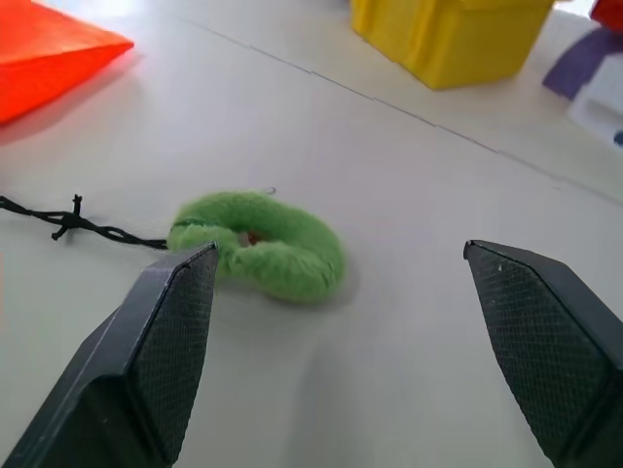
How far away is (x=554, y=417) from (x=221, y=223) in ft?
0.442

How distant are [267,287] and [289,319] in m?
0.017

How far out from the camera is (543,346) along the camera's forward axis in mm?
69

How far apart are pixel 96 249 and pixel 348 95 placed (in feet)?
0.756

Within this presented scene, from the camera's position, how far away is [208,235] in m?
0.146

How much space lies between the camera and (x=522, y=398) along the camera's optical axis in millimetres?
76

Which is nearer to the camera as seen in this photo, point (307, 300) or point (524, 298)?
point (524, 298)

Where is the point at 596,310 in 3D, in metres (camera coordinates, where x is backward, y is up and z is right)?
(-0.063, -0.013, 0.048)

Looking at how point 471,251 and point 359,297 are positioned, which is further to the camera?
point 359,297

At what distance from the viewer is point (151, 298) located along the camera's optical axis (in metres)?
0.067

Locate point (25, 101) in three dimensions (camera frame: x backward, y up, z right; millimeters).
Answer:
(-245, 85, -181)

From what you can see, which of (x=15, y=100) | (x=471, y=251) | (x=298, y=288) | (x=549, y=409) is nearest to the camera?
(x=549, y=409)

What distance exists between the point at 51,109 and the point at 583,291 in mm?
316

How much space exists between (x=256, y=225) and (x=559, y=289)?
12.4 cm

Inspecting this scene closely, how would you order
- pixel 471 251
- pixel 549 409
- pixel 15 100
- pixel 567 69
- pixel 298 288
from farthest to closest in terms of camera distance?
1. pixel 567 69
2. pixel 15 100
3. pixel 298 288
4. pixel 471 251
5. pixel 549 409

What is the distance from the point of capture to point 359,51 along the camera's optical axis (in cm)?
38.7

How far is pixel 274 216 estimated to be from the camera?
171 millimetres

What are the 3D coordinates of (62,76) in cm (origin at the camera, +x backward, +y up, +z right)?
(-26.4, 11.0, -17.0)

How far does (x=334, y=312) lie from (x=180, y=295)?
0.098 metres

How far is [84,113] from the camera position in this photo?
26.6 centimetres

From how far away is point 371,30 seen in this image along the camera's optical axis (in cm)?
38.2

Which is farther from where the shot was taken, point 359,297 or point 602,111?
point 602,111

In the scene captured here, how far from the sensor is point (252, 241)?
0.174 metres
